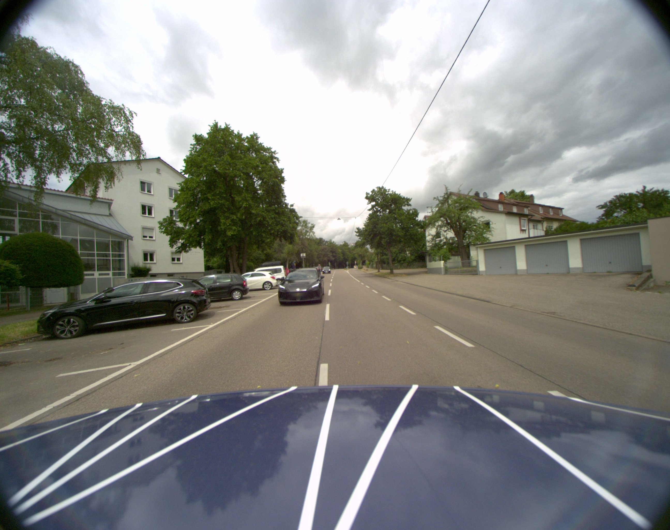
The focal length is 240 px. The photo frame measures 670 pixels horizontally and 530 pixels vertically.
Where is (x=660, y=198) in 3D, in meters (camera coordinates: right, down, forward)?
(33.42, -7.13, 24.30)

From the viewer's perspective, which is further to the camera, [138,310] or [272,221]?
[272,221]

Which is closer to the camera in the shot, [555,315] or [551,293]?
[555,315]

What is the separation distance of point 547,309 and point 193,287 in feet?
37.5

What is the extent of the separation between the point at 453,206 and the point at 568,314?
2397cm

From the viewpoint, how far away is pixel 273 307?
33.5ft

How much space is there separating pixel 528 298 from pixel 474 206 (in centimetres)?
2012

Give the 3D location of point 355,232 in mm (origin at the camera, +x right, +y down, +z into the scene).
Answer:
(2347, -4219, 28622)

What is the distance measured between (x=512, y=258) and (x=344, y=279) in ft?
52.8

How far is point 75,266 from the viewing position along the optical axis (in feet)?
42.6

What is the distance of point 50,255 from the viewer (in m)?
12.0

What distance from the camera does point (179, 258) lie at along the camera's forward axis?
31.2 m

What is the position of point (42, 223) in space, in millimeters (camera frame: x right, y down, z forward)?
(-20630, -3121, 16533)

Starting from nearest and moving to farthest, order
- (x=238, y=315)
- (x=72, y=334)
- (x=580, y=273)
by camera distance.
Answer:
(x=72, y=334) → (x=238, y=315) → (x=580, y=273)

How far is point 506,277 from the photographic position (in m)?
16.9

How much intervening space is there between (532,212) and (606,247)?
27713 millimetres

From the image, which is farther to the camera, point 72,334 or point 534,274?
point 534,274

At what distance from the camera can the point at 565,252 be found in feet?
49.5

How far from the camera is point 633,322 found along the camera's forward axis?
564 centimetres

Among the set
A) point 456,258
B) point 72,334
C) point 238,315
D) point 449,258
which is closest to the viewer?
point 72,334

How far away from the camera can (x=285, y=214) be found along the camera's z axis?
2401cm

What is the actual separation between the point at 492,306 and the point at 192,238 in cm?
2052

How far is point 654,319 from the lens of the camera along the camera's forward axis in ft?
18.9
